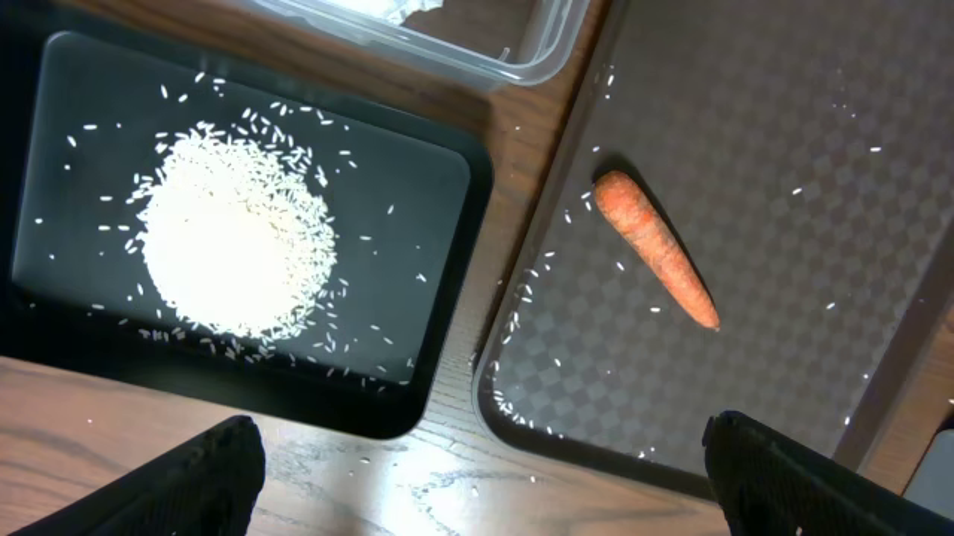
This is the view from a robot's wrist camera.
Prompt: Is the gripper going to be short of the carrot stick seen at (631, 215) even after moving 5 inches in the direction it points?
Response: yes

Prompt: Is the gripper going to be short of the black tray seen at (84, 67) even after moving 20 inches in the direction it points?
Response: no

Prompt: how far sideways is the black tray seen at (84, 67) from the tool tip
Answer in inches. Just the number. Positive means right.
Response: -8.8

Prompt: Do you need to move left to be aligned with the carrot stick seen at (631, 215)?
Response: no

Prompt: wrist cam: the black tray seen at (84, 67) above or below the jaws' center line, how far
Answer in inches. Just the number. Positive means up.
Response: 2.2

